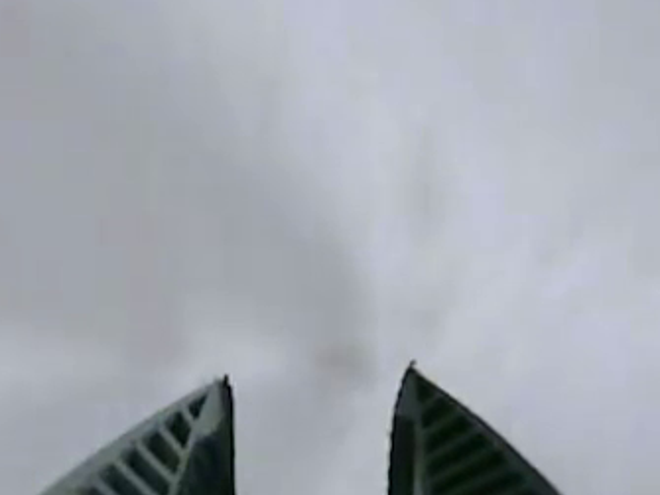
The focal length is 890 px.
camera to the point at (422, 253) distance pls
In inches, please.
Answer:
5.3 in
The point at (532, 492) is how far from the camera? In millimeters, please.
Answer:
99 mm
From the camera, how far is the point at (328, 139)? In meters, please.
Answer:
0.129 m
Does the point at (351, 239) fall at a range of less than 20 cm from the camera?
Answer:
Yes
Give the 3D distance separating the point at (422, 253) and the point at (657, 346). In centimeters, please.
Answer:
3.9 cm
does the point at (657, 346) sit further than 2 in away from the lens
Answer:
Yes
